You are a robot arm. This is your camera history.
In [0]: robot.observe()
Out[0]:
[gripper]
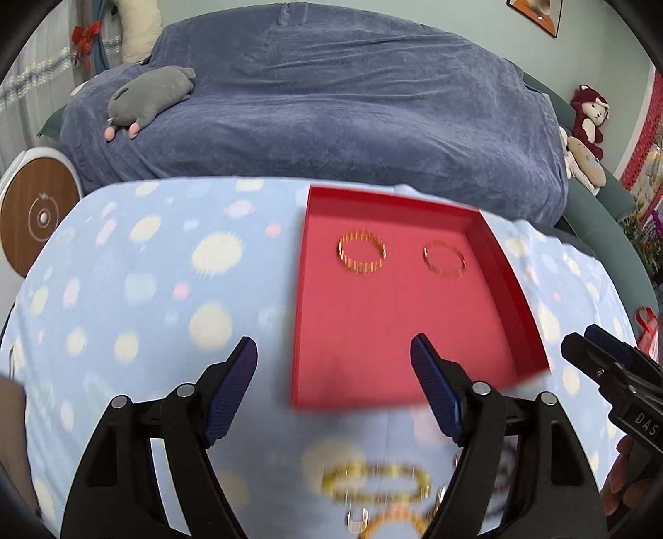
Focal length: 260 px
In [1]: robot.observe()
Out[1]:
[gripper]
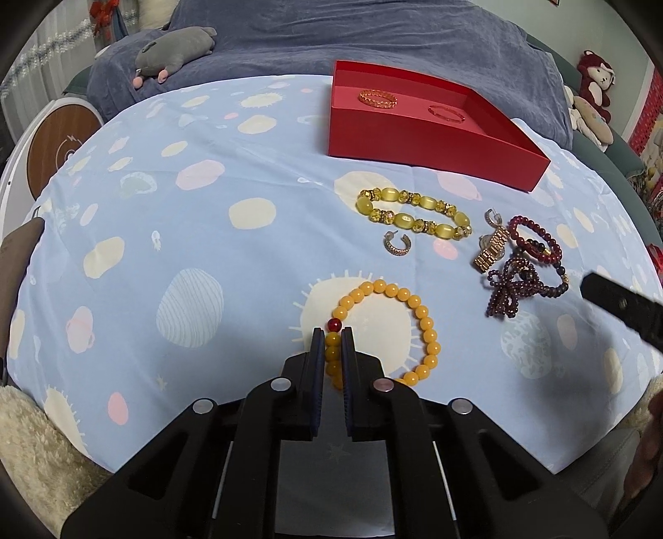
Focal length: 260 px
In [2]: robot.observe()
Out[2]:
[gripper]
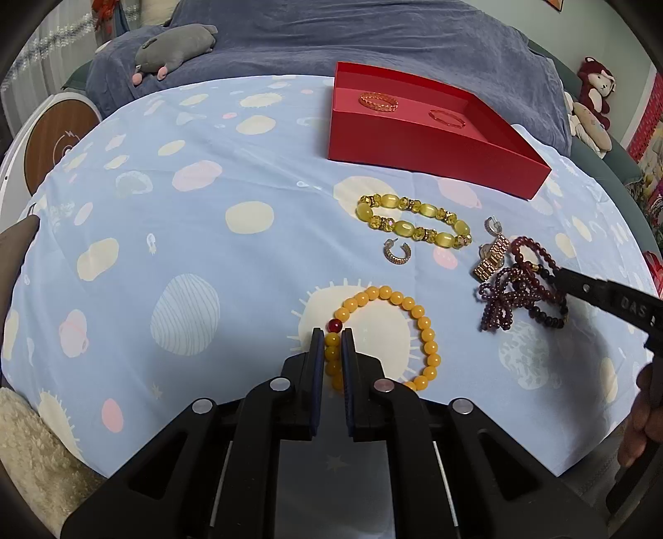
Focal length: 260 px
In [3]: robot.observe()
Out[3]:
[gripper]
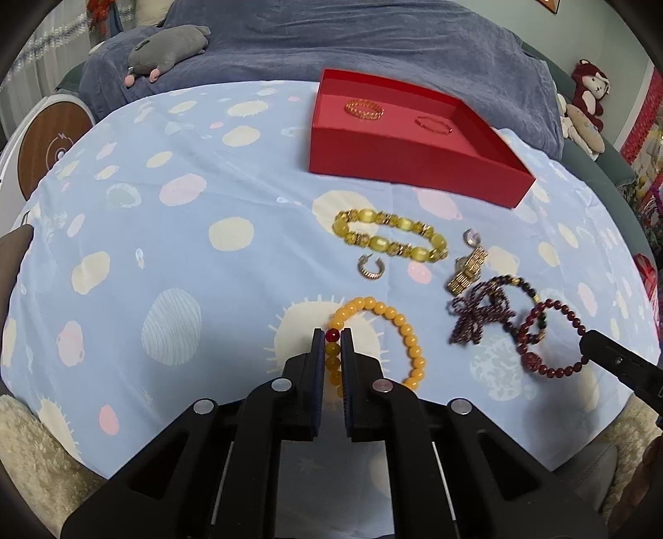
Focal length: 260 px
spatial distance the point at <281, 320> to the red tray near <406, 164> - 16.6 centimetres
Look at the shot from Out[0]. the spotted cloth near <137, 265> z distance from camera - 24.6 centimetres
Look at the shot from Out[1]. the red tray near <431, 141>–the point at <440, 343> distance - 16.7 centimetres
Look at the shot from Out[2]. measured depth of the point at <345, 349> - 10.2 centimetres
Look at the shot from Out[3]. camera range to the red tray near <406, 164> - 20.5 centimetres
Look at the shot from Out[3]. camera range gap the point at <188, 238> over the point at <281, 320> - 2.3 centimetres
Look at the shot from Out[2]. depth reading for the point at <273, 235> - 15.9 centimetres
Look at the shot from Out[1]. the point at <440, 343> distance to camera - 12.7 centimetres
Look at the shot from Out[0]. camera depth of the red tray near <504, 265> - 25.9 centimetres
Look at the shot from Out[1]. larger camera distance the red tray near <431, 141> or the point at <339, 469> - the red tray near <431, 141>
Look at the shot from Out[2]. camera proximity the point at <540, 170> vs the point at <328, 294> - the point at <328, 294>
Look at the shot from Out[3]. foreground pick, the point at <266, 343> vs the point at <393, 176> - the point at <266, 343>
